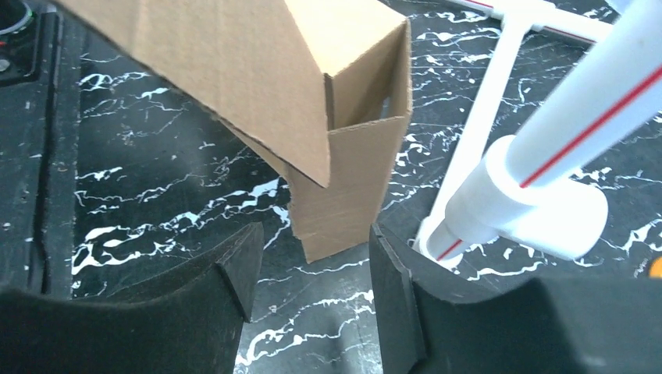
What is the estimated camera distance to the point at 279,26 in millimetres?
102

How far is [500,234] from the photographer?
17.0 centimetres

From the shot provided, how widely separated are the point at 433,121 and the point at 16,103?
1.553ft

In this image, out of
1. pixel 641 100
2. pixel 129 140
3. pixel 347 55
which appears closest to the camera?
pixel 641 100

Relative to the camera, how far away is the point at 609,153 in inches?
14.07

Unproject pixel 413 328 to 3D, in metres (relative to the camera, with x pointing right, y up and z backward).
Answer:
(0.016, -0.028, -0.067)

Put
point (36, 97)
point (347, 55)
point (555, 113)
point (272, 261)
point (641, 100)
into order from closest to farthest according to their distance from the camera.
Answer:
point (641, 100), point (555, 113), point (347, 55), point (272, 261), point (36, 97)

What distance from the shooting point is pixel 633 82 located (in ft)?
0.276

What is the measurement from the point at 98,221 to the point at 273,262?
0.565ft

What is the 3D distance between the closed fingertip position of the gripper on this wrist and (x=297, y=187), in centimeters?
3.4

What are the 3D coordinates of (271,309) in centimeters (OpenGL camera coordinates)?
(-5.0, -10.0, -28.2)

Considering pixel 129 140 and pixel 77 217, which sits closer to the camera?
pixel 77 217

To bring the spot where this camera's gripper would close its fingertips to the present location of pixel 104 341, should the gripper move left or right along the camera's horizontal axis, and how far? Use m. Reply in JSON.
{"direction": "left", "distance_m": 0.024}

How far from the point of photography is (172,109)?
0.378m

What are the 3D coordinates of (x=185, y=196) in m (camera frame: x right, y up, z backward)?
(-0.142, -0.006, -0.329)

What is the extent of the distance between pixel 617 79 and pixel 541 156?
3.7 centimetres

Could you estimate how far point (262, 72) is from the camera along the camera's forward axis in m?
0.083

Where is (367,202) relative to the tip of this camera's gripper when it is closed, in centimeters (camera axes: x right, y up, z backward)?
(3.2, 0.9, -7.9)

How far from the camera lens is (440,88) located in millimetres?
395

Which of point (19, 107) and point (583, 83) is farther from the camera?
point (19, 107)

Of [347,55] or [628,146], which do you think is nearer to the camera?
[347,55]

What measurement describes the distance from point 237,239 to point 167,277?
0.111 feet

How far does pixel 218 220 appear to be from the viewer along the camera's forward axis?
1.042 ft

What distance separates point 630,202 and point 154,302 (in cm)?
42.6

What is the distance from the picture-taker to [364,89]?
0.622ft

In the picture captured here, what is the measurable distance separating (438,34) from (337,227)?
0.327 meters

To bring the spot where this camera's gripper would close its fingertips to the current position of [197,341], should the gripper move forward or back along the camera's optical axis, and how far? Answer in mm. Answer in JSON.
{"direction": "back", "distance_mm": 79}
